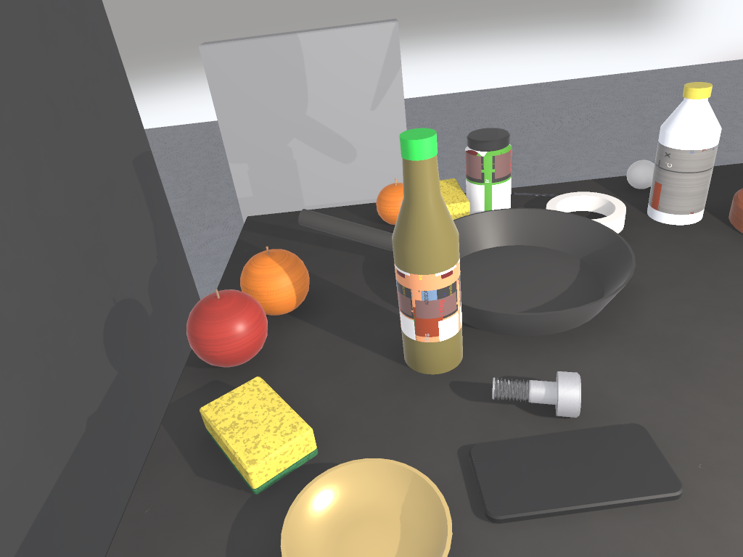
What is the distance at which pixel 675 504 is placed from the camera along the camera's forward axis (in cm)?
40.5

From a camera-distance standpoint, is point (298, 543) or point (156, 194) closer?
point (298, 543)

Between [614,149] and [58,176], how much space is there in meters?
3.34

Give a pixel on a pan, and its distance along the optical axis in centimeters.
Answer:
(522, 267), 69.1 centimeters

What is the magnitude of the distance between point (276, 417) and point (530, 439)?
0.699ft

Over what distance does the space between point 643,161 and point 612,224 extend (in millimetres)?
170

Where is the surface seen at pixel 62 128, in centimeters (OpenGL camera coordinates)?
(-35.4, 17.3, -64.4)

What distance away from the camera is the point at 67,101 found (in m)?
0.66

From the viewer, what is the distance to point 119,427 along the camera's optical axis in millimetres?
701

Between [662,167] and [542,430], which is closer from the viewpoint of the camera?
[542,430]

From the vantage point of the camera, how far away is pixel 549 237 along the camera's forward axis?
72.2 centimetres

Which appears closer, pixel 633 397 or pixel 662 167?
pixel 633 397

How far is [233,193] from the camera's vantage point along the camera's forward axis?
3.45 m

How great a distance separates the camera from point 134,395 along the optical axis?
0.75m

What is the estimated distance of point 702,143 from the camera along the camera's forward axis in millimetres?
684

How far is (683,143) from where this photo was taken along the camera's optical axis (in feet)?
2.27

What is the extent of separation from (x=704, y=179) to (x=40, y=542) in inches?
33.38

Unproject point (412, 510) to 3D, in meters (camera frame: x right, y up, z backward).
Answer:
(0.030, -0.171, -0.416)

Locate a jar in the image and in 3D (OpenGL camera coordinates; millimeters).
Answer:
(488, 170), at (160, 148, -765)
